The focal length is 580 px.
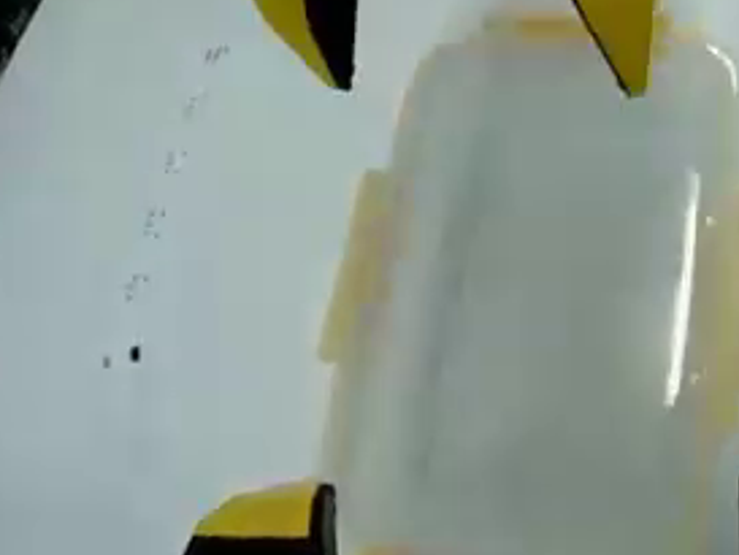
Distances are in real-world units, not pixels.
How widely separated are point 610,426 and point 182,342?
22.9cm

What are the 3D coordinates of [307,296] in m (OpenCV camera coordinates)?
(-0.030, 0.009, 0.276)

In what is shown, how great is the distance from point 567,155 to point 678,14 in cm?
9.0

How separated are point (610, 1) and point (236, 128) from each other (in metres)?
0.278

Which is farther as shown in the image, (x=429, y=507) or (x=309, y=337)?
(x=309, y=337)

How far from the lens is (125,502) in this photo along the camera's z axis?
0.313 meters

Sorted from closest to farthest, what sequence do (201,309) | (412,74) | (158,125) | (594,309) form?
(594,309) → (412,74) → (201,309) → (158,125)

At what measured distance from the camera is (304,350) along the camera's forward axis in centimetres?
26.9

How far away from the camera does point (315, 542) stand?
0.294 ft

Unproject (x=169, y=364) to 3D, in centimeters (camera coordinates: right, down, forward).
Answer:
(-11.8, 5.0, 31.6)

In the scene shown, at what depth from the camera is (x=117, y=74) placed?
46.7 cm

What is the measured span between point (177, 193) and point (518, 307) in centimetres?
23.6

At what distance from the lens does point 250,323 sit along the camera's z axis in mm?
291

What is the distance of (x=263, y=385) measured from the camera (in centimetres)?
27.6

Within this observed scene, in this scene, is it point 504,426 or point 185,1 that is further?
point 185,1

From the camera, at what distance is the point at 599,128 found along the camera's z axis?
0.730 ft

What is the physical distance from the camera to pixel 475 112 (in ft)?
0.841

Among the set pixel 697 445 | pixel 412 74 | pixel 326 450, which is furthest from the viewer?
pixel 412 74

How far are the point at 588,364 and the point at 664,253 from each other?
0.052 m

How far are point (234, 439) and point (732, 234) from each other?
24.5 centimetres

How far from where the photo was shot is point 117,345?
349 millimetres

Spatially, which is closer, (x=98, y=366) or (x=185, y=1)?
(x=98, y=366)

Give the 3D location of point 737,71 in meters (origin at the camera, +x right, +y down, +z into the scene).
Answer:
(0.152, -0.087, 0.195)
